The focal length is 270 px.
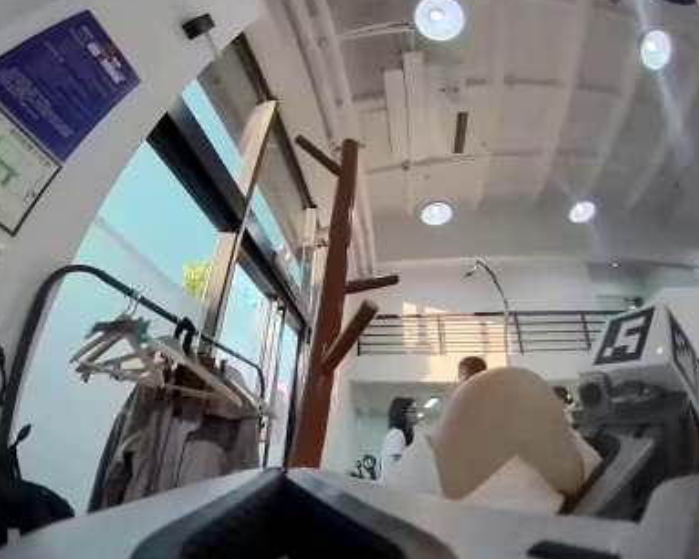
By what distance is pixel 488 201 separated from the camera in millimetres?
5898

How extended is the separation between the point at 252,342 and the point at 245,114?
2.311 meters

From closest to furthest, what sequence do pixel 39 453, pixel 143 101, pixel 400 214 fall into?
pixel 39 453
pixel 143 101
pixel 400 214

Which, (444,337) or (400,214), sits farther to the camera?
(400,214)

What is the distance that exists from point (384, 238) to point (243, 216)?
438.3 centimetres

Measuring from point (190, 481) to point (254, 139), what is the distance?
2.626m

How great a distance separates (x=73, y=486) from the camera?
440mm

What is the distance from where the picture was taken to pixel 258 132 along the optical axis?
243.6cm

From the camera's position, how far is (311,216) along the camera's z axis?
4.165m

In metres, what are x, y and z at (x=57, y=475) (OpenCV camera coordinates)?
(-0.869, 0.573, 0.400)

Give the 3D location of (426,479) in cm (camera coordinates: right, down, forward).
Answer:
(3.7, 8.1, 9.9)

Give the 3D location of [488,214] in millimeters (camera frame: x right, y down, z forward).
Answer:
(2938, -1411, 5895)

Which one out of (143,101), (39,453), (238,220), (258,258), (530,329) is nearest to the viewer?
(39,453)

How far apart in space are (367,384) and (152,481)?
13.950ft

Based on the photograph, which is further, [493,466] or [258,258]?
[258,258]

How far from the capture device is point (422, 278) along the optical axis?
554.6 cm

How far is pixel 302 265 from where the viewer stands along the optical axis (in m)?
3.743

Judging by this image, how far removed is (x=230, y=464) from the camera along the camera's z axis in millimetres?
661

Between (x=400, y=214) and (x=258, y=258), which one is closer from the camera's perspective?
(x=258, y=258)

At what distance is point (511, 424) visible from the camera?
0.120 meters

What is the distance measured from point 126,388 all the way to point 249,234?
4.453ft

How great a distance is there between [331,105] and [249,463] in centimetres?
369.0

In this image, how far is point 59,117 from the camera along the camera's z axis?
1.298 feet
